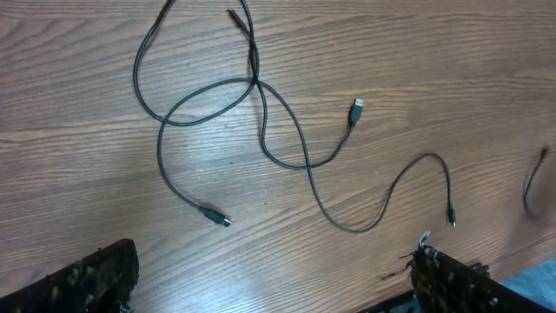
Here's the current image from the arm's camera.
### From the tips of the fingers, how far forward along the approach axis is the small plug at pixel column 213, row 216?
Roughly 240 mm.

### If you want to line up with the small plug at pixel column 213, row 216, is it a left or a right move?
Left.

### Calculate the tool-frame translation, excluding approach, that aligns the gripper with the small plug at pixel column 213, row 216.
Left 90 mm, down 170 mm.

